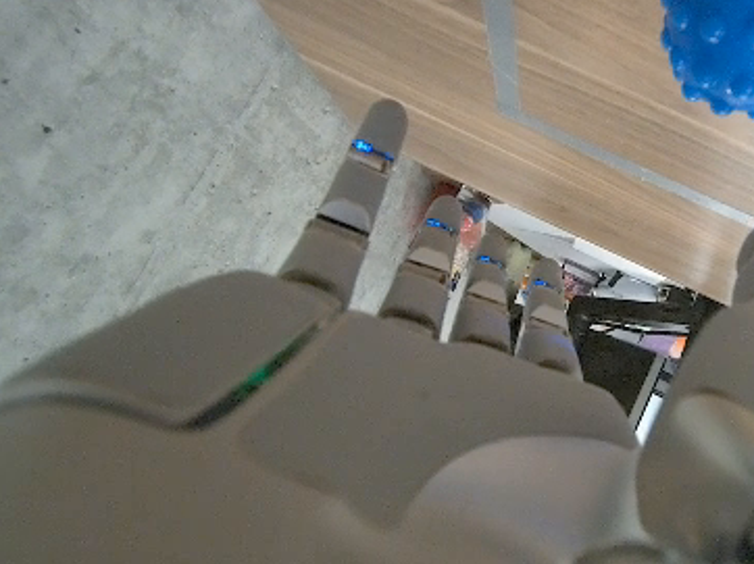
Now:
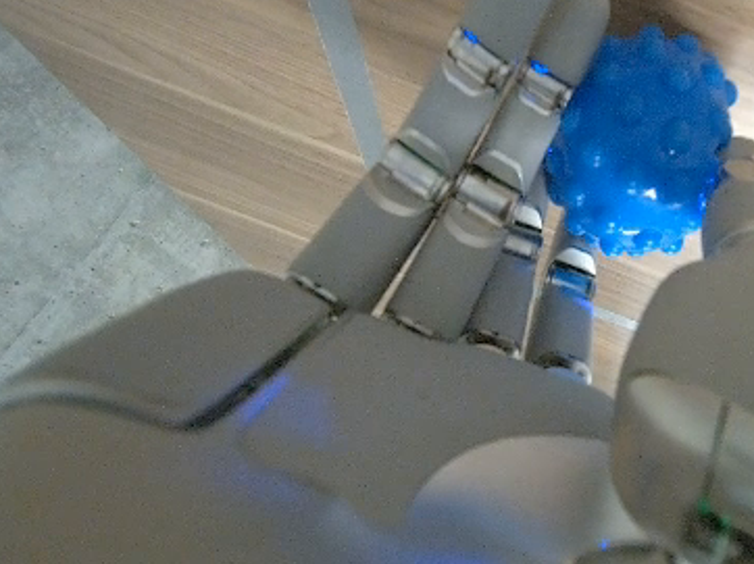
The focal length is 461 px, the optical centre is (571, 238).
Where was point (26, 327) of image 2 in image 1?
[204, 173]
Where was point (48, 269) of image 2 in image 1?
[215, 123]
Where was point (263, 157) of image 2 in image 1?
[389, 23]
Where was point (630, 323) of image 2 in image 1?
[726, 210]
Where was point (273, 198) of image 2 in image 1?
[393, 67]
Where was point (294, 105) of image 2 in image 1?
out of view
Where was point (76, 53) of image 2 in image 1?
out of view
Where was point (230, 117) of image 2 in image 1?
out of view
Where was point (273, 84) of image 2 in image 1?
out of view
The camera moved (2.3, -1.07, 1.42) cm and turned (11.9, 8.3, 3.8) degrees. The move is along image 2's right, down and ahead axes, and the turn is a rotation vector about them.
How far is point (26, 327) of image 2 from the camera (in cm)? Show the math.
In image 1: (204, 173)
Lens distortion: small
Corrected for the turn = (204, 173) rotated by (-11.9, -8.3, -3.8) degrees = (80, 297)
Shift in x = 80 − 26 = 54 px
Pixels from centre = 80 − 571 = -491 px
Depth = (focal length × move right − pixels from centre × move ahead) / shift = (461 × 2.3 − (-491) × 1.42) / 54 = (1060.3 − (-697.22)) / 54 = 1757.52 / 54 = 32.5 cm
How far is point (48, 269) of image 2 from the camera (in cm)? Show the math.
In image 1: (215, 123)
Lens distortion: small, but non-square pixels can throw off triangulation
Depth ≈ 33.4 cm
